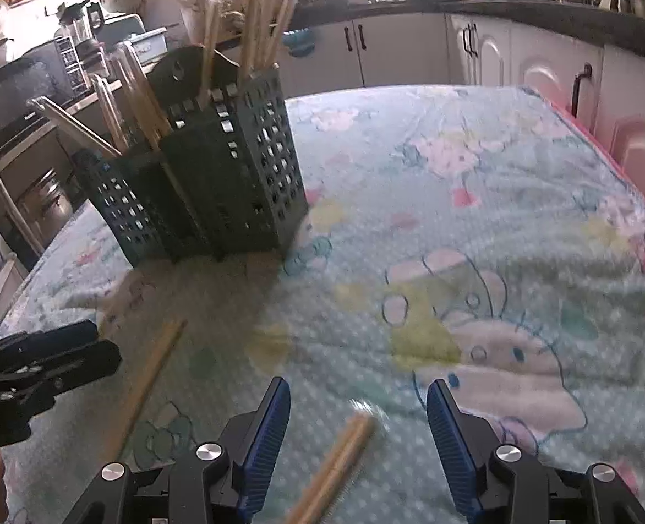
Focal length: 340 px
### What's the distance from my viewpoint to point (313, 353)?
Its depth is about 0.172 metres.

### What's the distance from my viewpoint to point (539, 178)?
Its depth is about 0.244 metres.

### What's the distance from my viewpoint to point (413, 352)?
Its depth is about 0.158 metres.

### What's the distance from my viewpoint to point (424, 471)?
Its depth is about 0.114 metres.

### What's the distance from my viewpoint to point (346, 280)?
Its depth is about 0.205 metres.

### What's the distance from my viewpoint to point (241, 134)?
Its depth is about 0.181 metres.

